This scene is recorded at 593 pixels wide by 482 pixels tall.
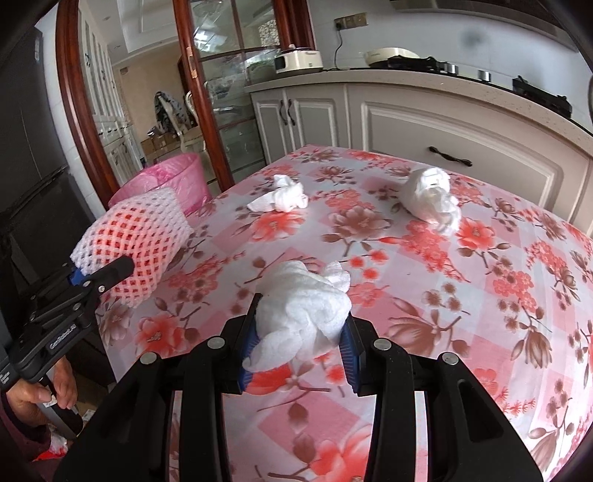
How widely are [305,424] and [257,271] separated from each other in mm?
173

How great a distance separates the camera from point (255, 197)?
0.397 meters

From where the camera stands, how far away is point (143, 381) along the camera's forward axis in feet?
0.164

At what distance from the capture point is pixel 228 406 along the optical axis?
14.9 centimetres

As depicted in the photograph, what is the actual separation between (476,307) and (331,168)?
0.364 m

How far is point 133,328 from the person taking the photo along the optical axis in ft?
0.713

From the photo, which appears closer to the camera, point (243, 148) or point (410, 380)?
point (410, 380)

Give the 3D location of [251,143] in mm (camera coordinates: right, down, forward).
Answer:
(-332, -713, 1471)

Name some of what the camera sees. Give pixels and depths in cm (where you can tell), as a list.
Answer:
- wood-framed glass door (208, 104)
- crumpled white tissue (304, 308): 9.1 cm
- pink floral cloth (482, 297): 17.7 cm
- dark fridge (33, 167)

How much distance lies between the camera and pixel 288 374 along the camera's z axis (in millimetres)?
167

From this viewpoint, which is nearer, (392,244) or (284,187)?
(392,244)

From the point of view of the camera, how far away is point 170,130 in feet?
7.029

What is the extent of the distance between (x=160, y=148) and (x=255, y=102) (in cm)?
453.1

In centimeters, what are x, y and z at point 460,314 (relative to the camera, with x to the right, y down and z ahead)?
(15.5, 6.7, 17.2)

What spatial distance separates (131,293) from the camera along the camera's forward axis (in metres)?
0.169

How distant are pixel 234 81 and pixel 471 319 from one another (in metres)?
1.630

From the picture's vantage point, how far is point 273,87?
0.894m

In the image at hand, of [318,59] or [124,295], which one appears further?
[318,59]
